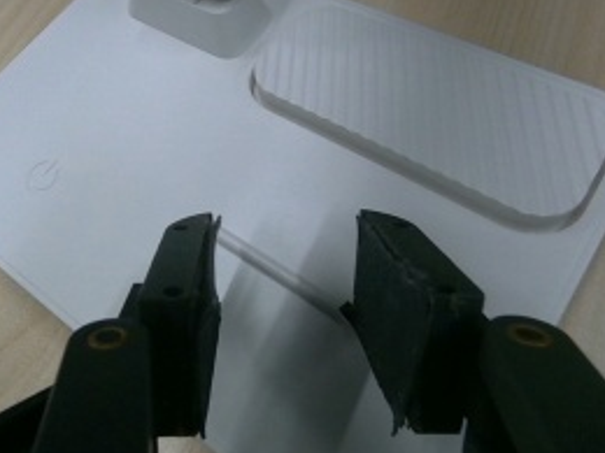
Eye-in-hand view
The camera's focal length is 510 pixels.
As seen in the photo, which lies farther from the camera: pixel x=264, y=96 or pixel x=252, y=305?
Answer:
Pixel x=264, y=96
Relative to the camera, is pixel x=257, y=326 nearer than pixel x=271, y=3?
Answer:
Yep
Say whether pixel x=338, y=284 sits closer to the lens than pixel x=450, y=430 does.
Answer:
Nope
how far is it pixel x=338, y=284 to pixel x=468, y=235
Give it in mm.
Answer:
32 mm
Please tell me the depth of pixel x=468, y=235 as seen from the camera. Give it in mm.
Answer:
121 mm
What's the straight distance from pixel x=257, y=326 over to pixel x=271, y=3 (mm)?
Answer:
99 mm
Estimate how far pixel x=264, y=96 lies from pixel x=252, y=305 in the physical scene. Give it in mm.
Answer:
60 mm
